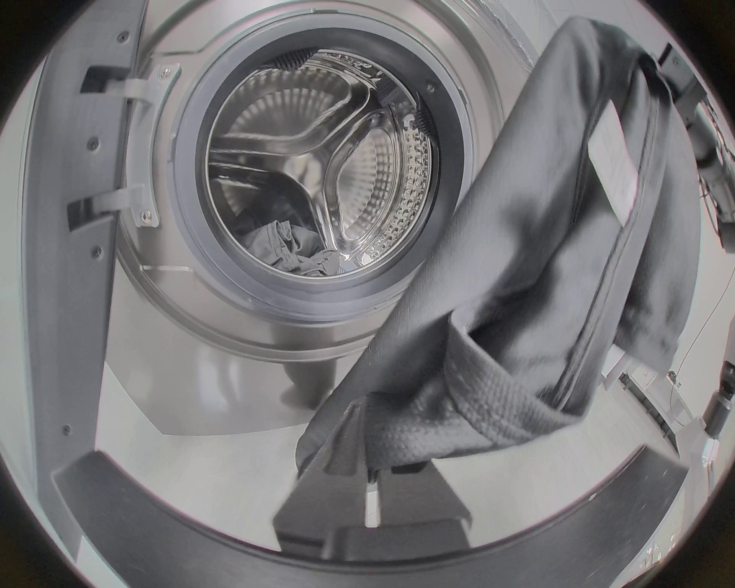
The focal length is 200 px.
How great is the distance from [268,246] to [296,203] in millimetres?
180

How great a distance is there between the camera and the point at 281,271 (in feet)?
0.862

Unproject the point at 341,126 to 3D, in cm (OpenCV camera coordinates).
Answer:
(-5.5, -35.9, 35.0)

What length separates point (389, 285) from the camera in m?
0.268

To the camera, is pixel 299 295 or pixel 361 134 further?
pixel 361 134

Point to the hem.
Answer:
(460,413)

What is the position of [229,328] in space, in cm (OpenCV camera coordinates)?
(-14.9, 3.8, 18.8)

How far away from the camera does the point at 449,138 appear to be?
19.7 centimetres

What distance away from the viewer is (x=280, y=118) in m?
0.296

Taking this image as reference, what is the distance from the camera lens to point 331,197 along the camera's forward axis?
430 millimetres

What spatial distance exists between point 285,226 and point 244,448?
1.408 feet

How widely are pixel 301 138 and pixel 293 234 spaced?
203mm

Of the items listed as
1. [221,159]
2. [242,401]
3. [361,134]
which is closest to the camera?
[242,401]

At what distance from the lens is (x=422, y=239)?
0.936ft

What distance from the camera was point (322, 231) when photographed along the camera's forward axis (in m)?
0.461

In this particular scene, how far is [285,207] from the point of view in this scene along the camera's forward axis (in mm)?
399

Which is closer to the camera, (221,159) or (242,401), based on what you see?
(242,401)

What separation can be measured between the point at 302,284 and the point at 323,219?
0.241m
